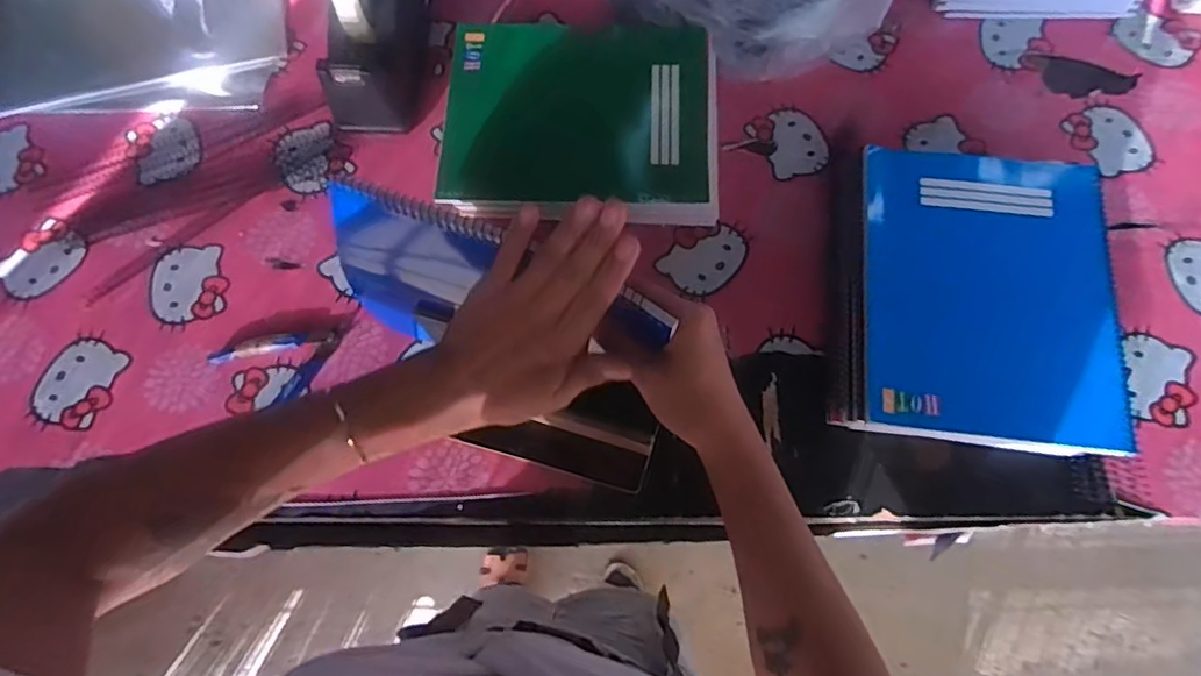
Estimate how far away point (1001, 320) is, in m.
0.540
